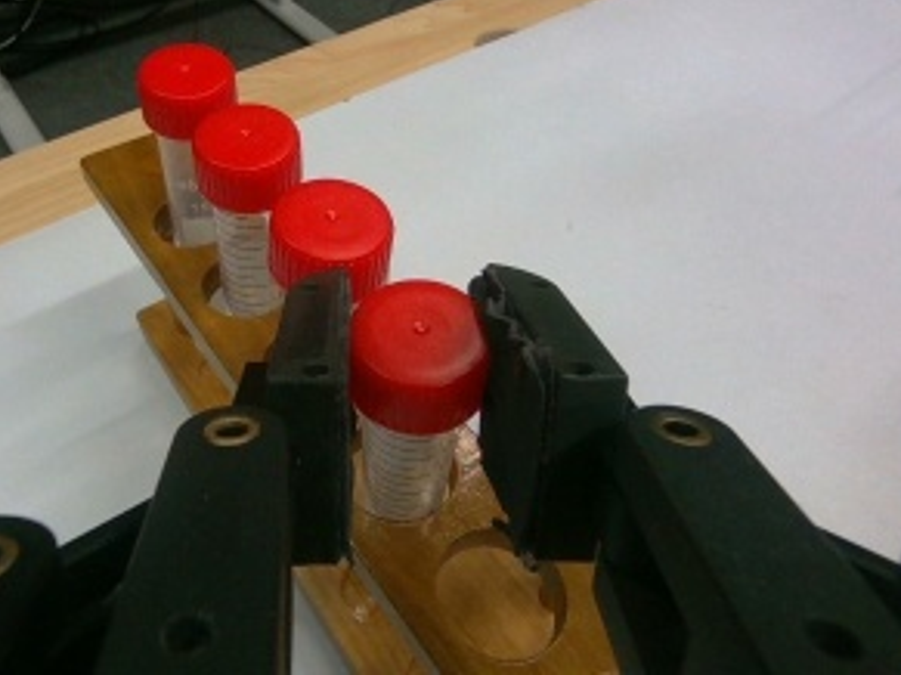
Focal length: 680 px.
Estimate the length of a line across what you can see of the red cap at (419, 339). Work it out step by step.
Actual size ≈ 2.0 cm
Opposite edges: (419, 280), (419, 431)
Size in the image = 431 - 280 = 151 px
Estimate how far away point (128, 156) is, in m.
0.20
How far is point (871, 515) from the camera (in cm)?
21.4
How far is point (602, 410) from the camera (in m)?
0.07
